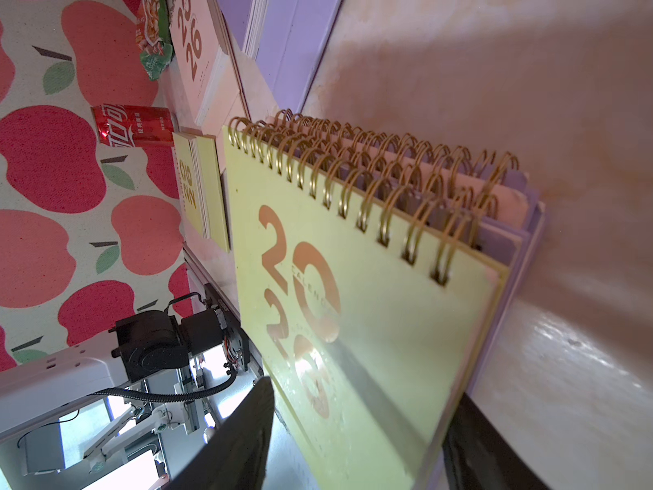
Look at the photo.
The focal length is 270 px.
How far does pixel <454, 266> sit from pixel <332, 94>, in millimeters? about 155 mm
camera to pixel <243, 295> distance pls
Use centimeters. about 19.0 cm
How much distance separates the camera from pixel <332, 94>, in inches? about 7.0 in
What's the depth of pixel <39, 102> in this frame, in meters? about 0.544 m
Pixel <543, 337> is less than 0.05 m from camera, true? no
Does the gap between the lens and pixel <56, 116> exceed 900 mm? no
